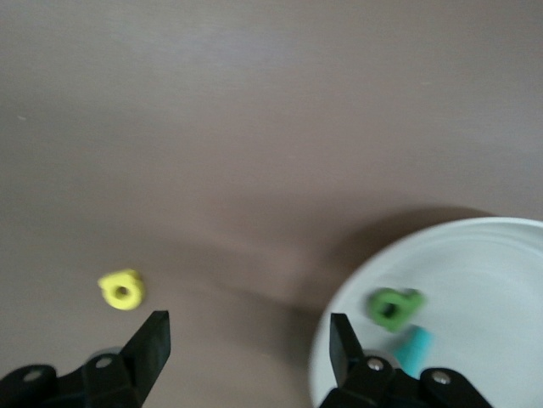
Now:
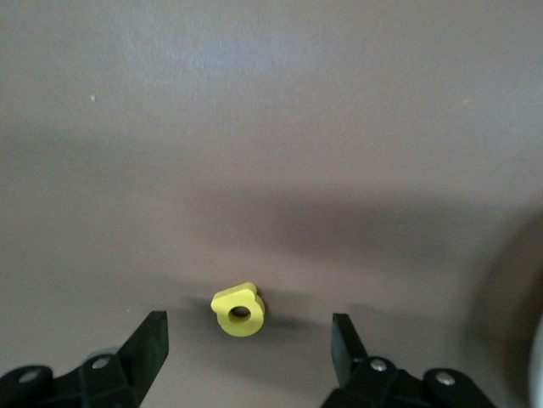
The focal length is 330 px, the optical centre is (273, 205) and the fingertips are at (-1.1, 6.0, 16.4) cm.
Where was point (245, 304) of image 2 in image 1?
[126, 286]
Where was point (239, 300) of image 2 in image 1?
[121, 282]
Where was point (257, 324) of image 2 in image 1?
[136, 302]
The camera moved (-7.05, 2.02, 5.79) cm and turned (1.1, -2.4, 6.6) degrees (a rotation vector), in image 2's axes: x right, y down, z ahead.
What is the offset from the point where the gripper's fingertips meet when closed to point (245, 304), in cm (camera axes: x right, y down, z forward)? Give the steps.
Same point in image 1: (126, 286)
Lens distortion: small
Corrected for the turn = (126, 286) rotated by (-1.1, 2.4, -6.6) degrees = (152, 307)
Shift in x = 152 - 245 = -93 px
Pixels from centre = 152 - 273 = -121 px
Depth = (focal length × move right - pixels from centre × move ahead) / shift = (330 × (-7.05) - (-121) × 5.79) / (-93) = (-2326.5 - (-700.59)) / (-93) = -1625.91 / (-93) = 17.5 cm
Right of the camera = (x - centre x) × depth / focal length = (245 - 273) × 17.5 / 330 = -1.5 cm
Down from the camera = (y - centre y) × depth / focal length = (304 - 205) × 17.5 / 330 = 5.2 cm
Offset = (right, down, depth) - fingertips = (-1.5, 5.2, 17.5) - (-1.1, 6.0, 16.4) = (-0.4, -0.8, 1.1) cm
Is that point where the fingertips would close? maybe
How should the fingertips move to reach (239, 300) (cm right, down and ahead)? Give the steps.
Same point in image 1: (121, 282)
Lens distortion: small
Corrected for the turn = (121, 282) rotated by (-1.1, 2.4, -6.6) degrees = (147, 303)
Shift in x = 147 - 239 = -92 px
Pixels from centre = 147 - 273 = -126 px
Depth = (focal length × move right - pixels from centre × move ahead) / shift = (330 × (-7.05) - (-126) × 5.79) / (-92) = (-2326.5 - (-729.54)) / (-92) = -1596.96 / (-92) = 17.4 cm
Right of the camera = (x - centre x) × depth / focal length = (239 - 273) × 17.4 / 330 = -1.8 cm
Down from the camera = (y - centre y) × depth / focal length = (300 - 205) × 17.4 / 330 = 5.0 cm
Offset = (right, down, depth) - fingertips = (-1.8, 5.0, 17.4) - (-1.1, 6.0, 16.4) = (-0.7, -1.0, 1.0) cm
Is that point where the fingertips would close? maybe
